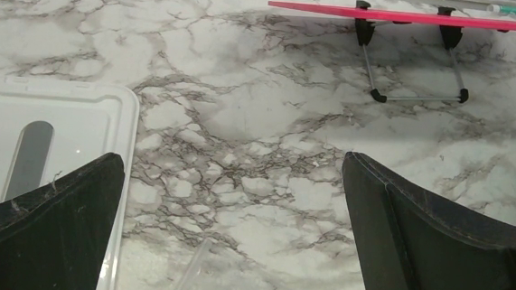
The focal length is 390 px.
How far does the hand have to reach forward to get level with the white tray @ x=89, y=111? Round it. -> 23 cm more.
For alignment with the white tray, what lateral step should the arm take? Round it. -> It comes to 19 cm to the left.
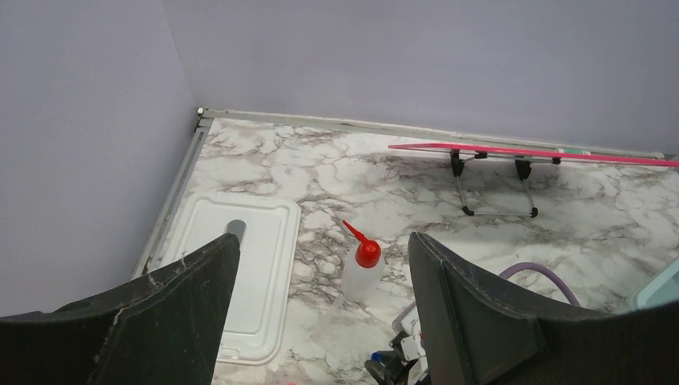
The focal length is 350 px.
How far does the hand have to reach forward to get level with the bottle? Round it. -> 16 cm more.
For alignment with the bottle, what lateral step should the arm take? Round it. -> It comes to 4 cm to the right.
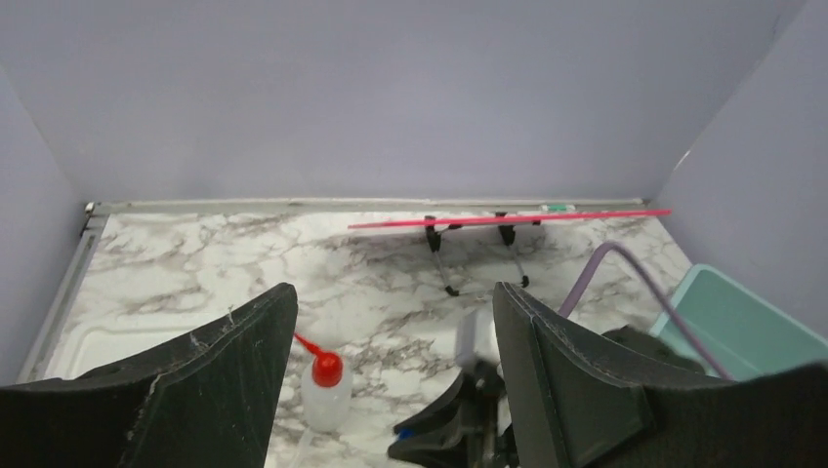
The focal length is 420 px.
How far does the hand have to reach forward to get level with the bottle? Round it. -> 10 cm more.
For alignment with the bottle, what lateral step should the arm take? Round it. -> It comes to 9 cm to the left.
